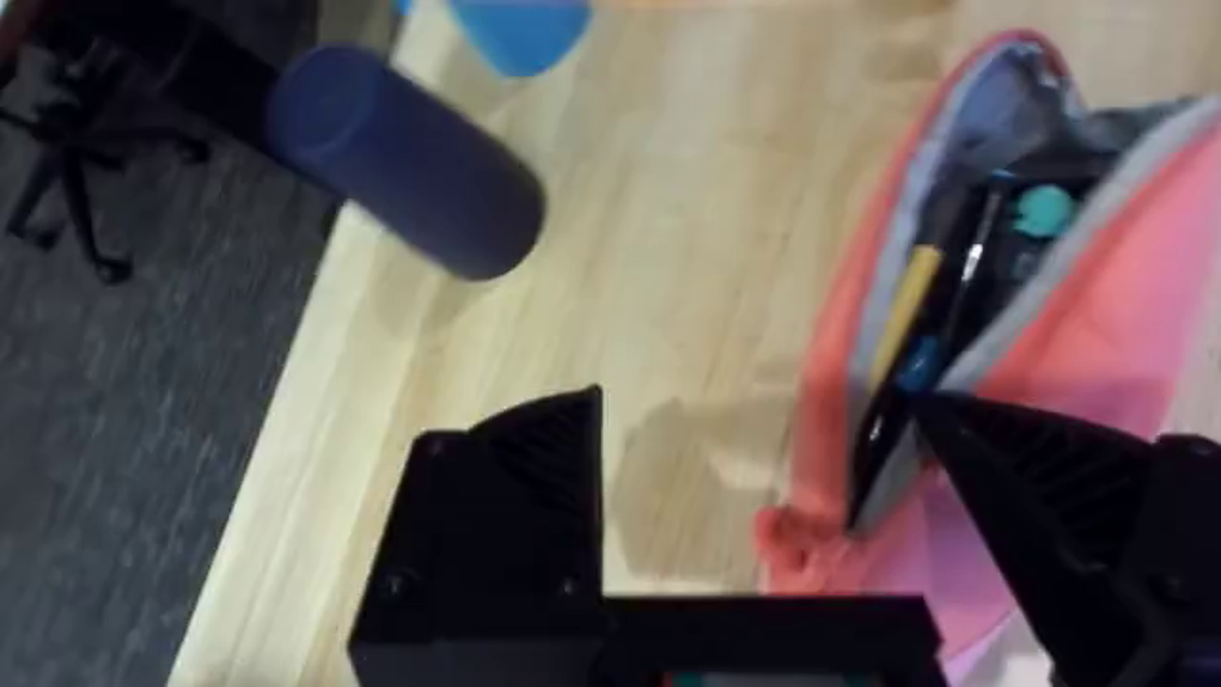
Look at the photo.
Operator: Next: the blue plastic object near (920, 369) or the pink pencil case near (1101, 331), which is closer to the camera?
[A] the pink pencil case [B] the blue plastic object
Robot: A
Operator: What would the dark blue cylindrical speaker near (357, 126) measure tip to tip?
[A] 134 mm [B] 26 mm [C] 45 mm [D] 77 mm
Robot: A
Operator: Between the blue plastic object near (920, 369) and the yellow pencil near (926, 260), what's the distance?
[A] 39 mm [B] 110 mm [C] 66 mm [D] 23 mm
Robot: A
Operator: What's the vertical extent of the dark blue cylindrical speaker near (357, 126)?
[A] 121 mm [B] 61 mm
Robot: A
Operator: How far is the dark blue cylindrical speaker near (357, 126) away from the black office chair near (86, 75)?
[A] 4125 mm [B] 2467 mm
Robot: B
